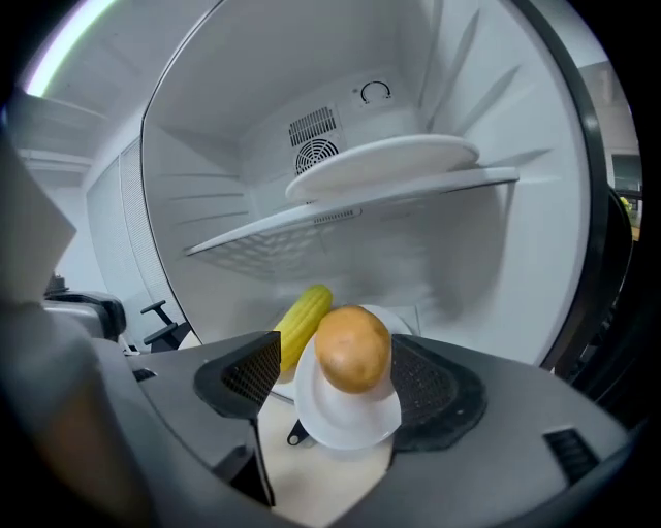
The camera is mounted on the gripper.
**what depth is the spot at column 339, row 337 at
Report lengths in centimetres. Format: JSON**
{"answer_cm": 11.8}

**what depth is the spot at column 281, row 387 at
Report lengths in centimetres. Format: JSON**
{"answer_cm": 14.1}

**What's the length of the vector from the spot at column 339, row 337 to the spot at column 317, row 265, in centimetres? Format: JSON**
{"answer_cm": 19.8}

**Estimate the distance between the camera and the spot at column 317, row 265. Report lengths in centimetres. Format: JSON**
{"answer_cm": 30.5}

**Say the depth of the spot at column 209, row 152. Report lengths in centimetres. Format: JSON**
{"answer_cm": 21.1}

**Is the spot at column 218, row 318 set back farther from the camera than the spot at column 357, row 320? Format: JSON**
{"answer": true}

